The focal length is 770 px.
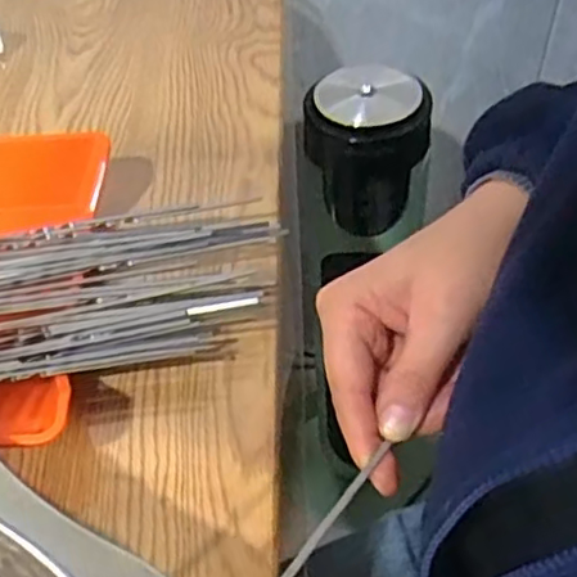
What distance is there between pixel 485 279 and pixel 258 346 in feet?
0.565

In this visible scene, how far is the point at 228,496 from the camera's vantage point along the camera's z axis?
39.3cm

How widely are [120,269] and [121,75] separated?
258 mm

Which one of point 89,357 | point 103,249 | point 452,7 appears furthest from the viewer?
point 452,7

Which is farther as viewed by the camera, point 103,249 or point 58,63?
point 58,63

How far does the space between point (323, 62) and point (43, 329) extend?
57.4cm

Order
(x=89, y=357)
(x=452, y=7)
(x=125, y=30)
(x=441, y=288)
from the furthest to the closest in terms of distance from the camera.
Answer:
(x=452, y=7) → (x=125, y=30) → (x=89, y=357) → (x=441, y=288)

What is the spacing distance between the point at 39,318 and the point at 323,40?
56.6 centimetres

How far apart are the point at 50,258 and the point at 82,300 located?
1.69 inches

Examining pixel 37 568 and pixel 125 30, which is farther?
pixel 125 30

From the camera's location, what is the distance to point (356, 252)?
80.2cm

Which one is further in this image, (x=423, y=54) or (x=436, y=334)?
(x=423, y=54)

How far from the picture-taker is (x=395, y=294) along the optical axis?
345 millimetres

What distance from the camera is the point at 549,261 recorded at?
0.922ft

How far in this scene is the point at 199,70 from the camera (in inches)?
26.00

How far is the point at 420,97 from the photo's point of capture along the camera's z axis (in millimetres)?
713

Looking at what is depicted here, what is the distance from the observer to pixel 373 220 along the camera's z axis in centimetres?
77.6

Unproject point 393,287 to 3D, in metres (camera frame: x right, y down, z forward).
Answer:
(0.046, 0.000, 0.345)

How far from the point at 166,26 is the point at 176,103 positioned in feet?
0.393

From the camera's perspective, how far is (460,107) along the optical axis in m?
0.966

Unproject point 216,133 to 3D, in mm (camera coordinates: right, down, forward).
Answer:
(-57, -122, 608)

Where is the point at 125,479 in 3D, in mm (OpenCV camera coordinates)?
(-86, 101, 399)

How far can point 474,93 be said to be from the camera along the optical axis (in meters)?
0.961
